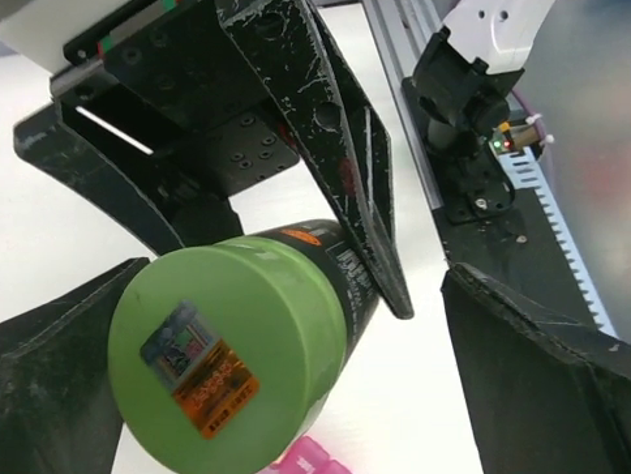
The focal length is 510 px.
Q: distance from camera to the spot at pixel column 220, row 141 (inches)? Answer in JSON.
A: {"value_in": 7.6}
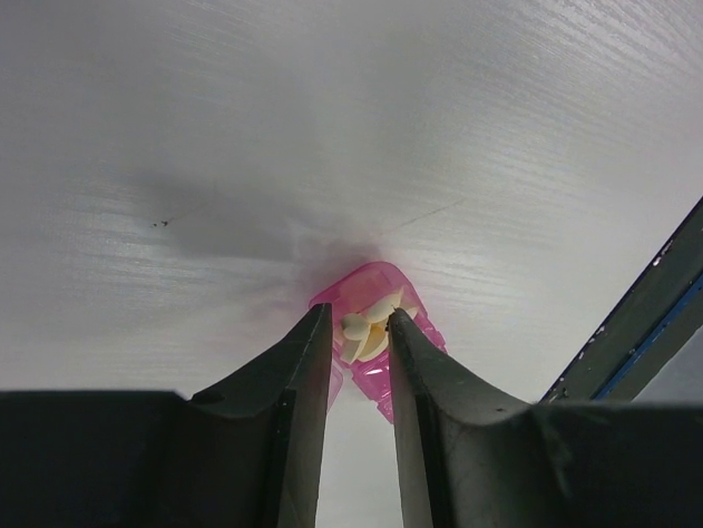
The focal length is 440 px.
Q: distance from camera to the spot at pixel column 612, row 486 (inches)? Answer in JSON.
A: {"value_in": 1.2}
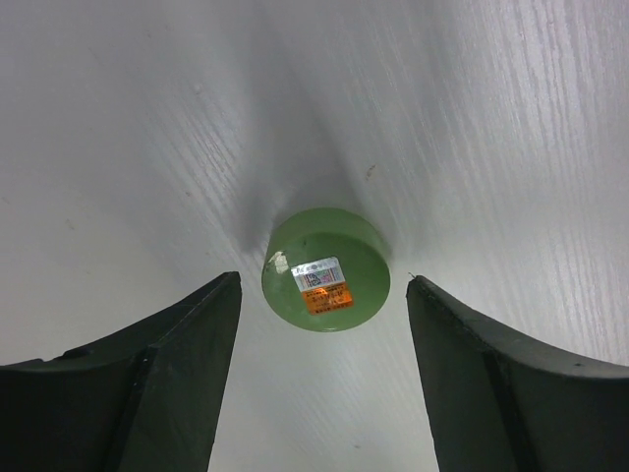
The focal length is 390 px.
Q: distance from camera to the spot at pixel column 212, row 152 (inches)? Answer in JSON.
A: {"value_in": 5.4}
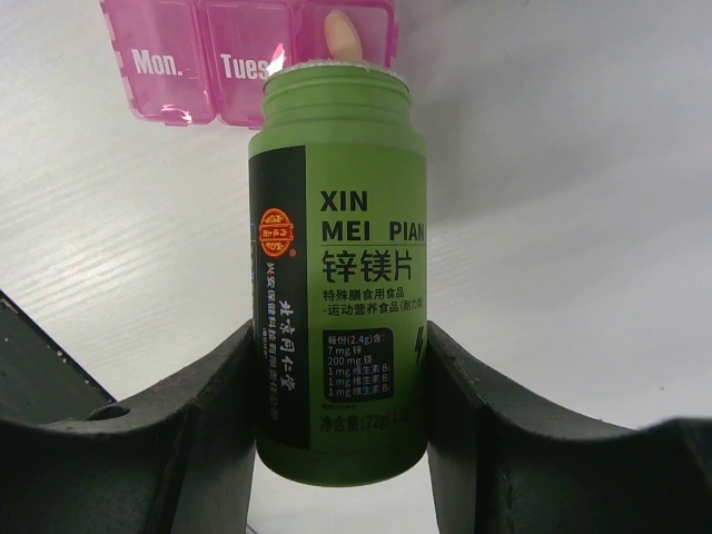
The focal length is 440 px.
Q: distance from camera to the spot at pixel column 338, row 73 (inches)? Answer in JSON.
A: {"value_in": 4.0}
